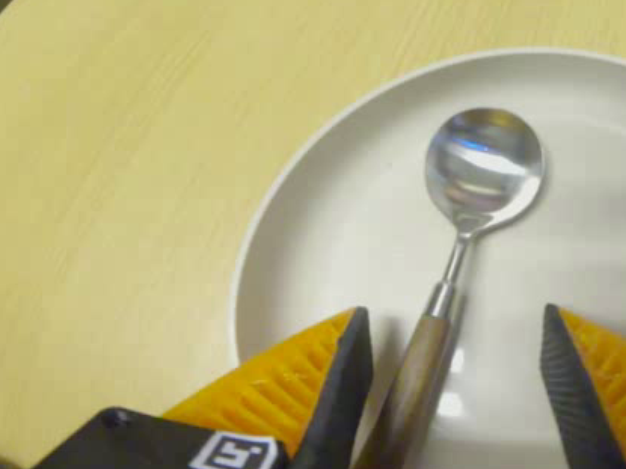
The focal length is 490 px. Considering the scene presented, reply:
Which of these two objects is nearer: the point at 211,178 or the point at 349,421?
the point at 349,421

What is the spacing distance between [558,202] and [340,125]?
9.4cm

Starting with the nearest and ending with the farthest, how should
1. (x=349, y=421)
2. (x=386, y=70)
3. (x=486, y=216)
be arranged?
1. (x=349, y=421)
2. (x=486, y=216)
3. (x=386, y=70)

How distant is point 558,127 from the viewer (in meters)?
0.184

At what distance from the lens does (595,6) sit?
20.6 centimetres

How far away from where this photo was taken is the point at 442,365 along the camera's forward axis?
17.4 cm

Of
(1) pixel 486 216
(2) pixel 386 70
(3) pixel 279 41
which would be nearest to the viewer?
(1) pixel 486 216

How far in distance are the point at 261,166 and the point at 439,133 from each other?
0.305 ft

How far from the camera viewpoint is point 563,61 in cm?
17.3

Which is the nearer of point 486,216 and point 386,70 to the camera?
point 486,216

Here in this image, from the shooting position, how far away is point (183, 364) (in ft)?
0.727

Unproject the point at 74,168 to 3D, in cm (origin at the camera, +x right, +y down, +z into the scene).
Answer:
(-15.9, -3.8, 29.6)

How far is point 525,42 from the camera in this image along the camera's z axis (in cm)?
21.4

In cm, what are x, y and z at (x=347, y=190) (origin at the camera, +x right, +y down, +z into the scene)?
(1.4, -2.0, 20.2)

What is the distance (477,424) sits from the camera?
0.163 metres

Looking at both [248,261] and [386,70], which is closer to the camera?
[248,261]

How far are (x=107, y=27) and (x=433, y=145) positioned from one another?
1.009 feet

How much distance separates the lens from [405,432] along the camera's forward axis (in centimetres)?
14.8

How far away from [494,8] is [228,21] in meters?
0.171

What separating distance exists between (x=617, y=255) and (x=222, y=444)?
0.510ft

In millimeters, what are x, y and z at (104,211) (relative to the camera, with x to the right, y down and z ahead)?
(-122, -8, 271)

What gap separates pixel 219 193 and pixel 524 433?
182mm

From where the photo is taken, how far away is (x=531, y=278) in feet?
0.566
